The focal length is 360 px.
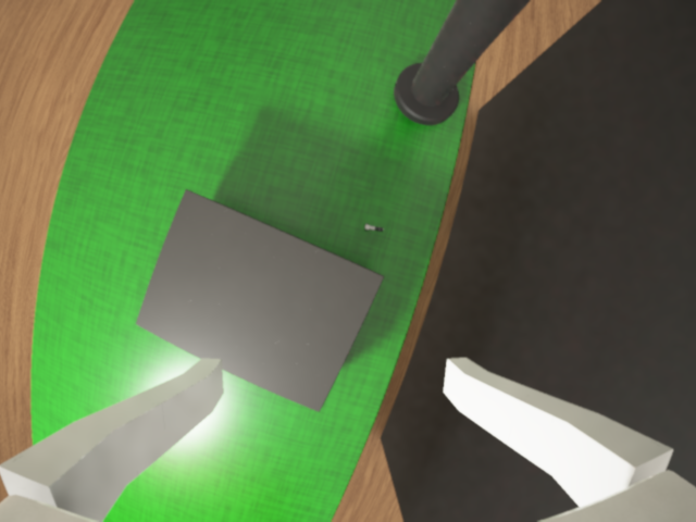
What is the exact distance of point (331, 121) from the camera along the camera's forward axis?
45.5cm

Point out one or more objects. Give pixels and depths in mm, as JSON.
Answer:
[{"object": "box", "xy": [257, 300], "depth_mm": 362}, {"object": "bolt", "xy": [372, 227], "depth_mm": 456}]

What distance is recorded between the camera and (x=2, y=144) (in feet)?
4.032

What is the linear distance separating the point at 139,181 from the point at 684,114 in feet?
2.675

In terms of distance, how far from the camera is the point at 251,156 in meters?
0.450

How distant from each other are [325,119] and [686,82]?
57.6cm

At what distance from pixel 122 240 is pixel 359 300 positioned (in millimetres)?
346

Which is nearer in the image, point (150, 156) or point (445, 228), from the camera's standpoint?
point (150, 156)

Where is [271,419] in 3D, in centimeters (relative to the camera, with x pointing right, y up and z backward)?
(-10.4, -22.2, -46.5)

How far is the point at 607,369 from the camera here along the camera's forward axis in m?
0.431

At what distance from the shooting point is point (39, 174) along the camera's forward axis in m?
1.259

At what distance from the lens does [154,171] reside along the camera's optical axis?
17.39 inches

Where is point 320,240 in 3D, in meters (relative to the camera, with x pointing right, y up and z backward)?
(-0.035, 0.026, -0.460)

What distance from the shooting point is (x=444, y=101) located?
17.45 inches

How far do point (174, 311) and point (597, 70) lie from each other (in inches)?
35.53

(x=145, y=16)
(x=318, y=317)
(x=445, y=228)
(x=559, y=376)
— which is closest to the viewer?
(x=318, y=317)

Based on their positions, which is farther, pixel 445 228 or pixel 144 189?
pixel 445 228

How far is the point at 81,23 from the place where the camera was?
1.235 meters
